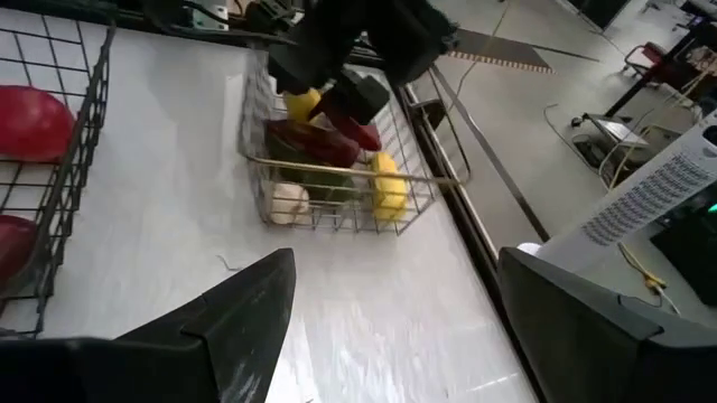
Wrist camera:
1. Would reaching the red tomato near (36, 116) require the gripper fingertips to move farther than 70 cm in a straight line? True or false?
False
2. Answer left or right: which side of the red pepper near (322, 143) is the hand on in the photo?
Right
